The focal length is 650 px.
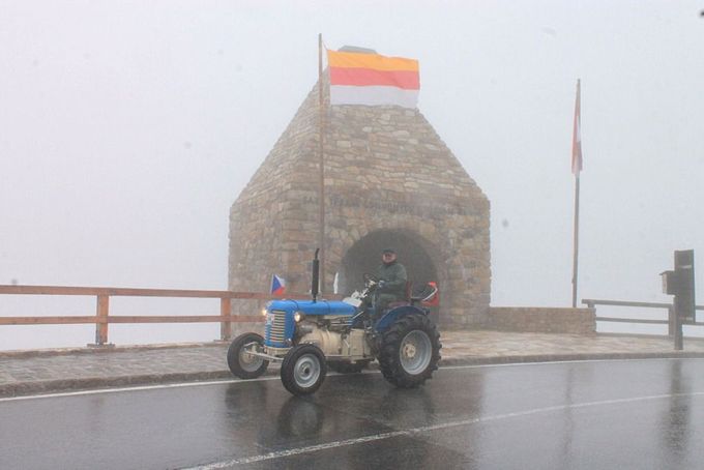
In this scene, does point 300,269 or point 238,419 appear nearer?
point 238,419

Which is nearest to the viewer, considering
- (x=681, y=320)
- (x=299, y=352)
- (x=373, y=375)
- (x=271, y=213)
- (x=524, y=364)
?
(x=299, y=352)

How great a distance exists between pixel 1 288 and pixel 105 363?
1.94m

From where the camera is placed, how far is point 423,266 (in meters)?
19.7

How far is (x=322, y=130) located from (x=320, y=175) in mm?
1152

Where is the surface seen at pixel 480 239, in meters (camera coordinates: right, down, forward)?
(3.68, 0.13, 18.52)

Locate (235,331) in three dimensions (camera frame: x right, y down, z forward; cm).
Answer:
(-325, 270, 1809)

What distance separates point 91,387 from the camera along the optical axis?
24.1ft

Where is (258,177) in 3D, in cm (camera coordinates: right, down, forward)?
(-272, -167, 1880)

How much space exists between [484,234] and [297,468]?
15.0m

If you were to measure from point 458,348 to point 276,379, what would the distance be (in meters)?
4.95

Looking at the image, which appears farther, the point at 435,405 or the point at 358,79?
the point at 358,79

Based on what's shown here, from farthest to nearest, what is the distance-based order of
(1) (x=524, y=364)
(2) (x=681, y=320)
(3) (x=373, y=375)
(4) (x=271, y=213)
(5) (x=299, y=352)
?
(4) (x=271, y=213) → (2) (x=681, y=320) → (1) (x=524, y=364) → (3) (x=373, y=375) → (5) (x=299, y=352)

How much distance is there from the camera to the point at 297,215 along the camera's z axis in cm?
1589

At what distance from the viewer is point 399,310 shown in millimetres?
8141

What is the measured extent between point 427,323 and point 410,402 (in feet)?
4.88

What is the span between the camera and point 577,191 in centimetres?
1961

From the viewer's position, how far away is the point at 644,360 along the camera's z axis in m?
12.1

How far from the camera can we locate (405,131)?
1870 centimetres

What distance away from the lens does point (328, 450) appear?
15.8 feet

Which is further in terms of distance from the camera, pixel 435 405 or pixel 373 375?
pixel 373 375

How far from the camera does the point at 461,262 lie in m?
18.0

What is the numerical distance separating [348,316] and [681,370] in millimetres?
6176
